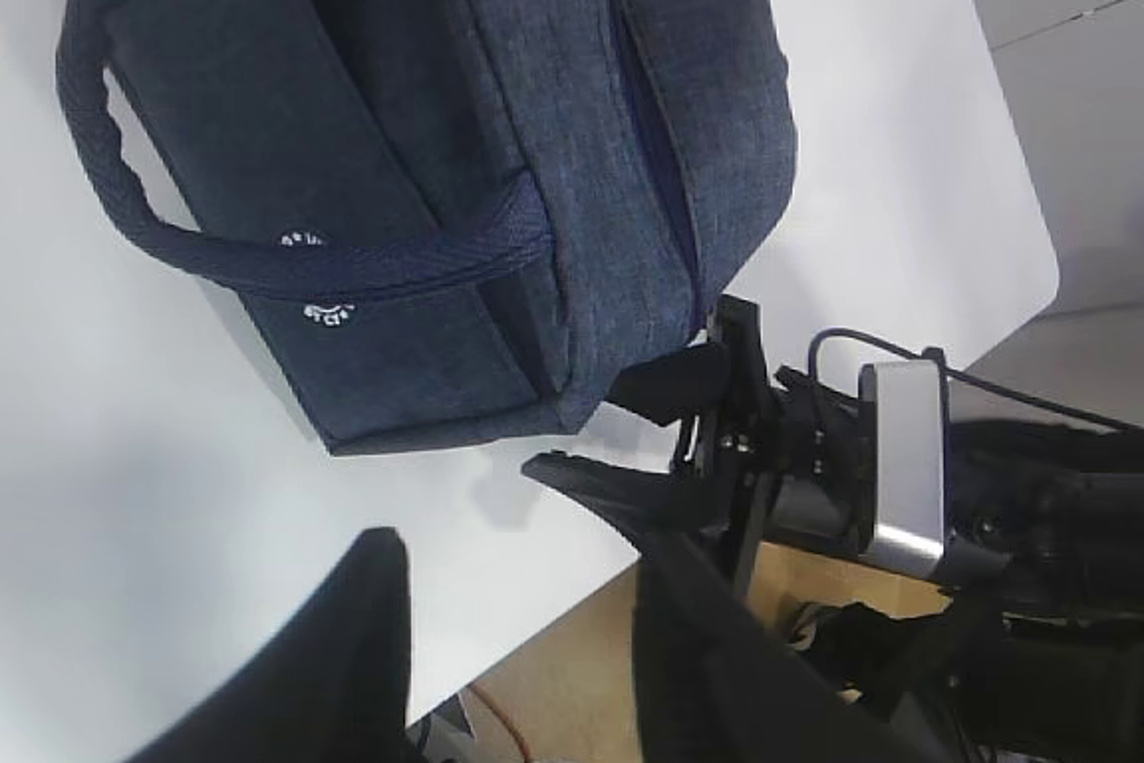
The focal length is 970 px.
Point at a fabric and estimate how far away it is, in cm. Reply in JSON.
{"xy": [475, 136], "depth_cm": 23.8}
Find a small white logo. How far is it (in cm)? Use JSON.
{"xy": [330, 318], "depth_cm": 31.7}
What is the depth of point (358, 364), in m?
0.321
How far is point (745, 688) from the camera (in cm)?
8.3
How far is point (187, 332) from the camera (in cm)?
35.5
